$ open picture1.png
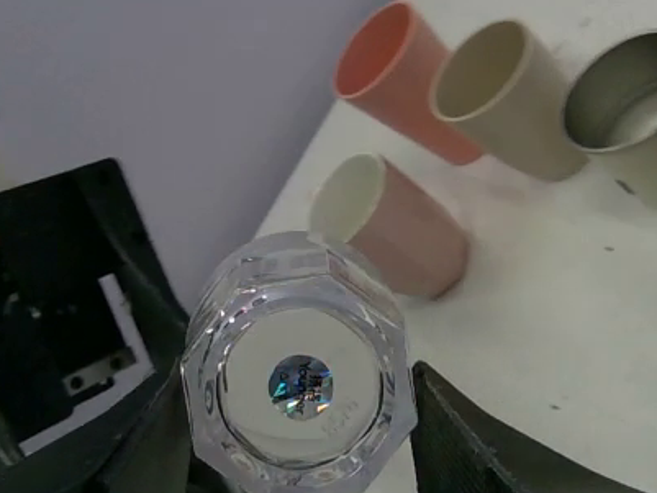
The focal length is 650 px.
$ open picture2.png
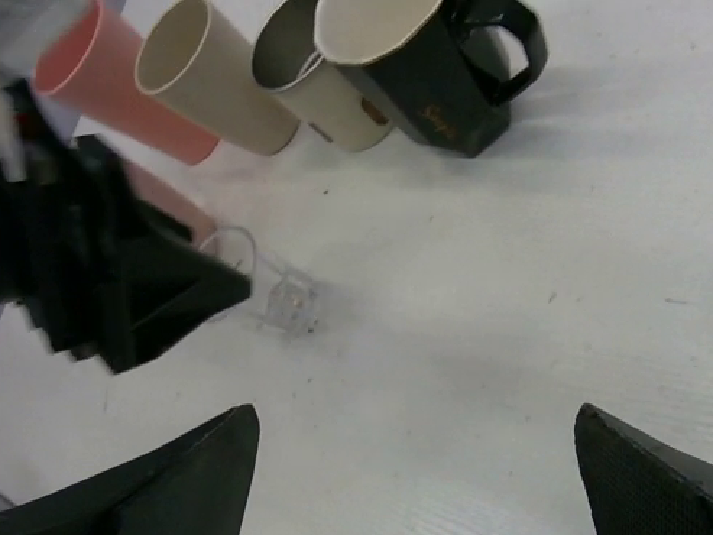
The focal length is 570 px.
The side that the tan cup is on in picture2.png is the left.
